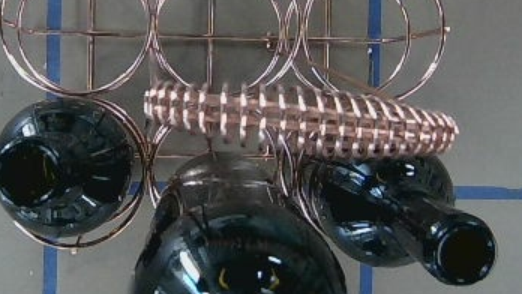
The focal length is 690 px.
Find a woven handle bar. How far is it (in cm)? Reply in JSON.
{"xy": [297, 125], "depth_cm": 19.4}
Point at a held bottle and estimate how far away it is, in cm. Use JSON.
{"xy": [237, 269], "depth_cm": 19.5}
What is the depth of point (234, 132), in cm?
19.5
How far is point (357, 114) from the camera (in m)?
0.197
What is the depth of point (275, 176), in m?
0.415
